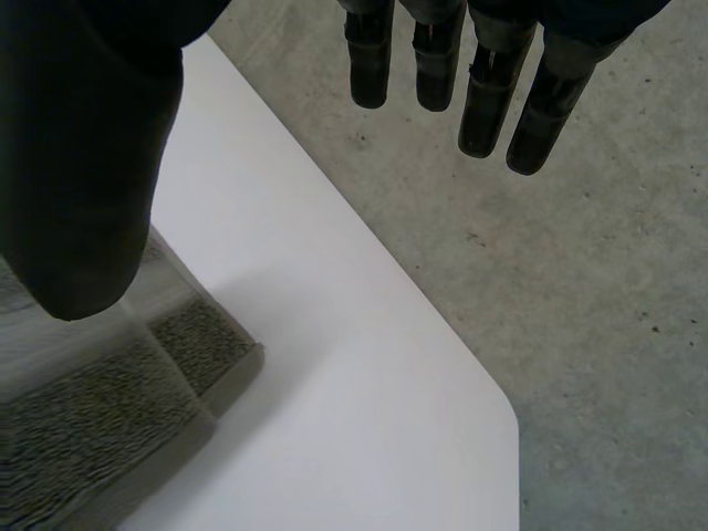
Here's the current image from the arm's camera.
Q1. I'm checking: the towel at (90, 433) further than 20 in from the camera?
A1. No

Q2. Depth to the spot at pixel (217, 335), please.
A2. 11.6 in

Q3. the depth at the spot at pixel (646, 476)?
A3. 23.4 in

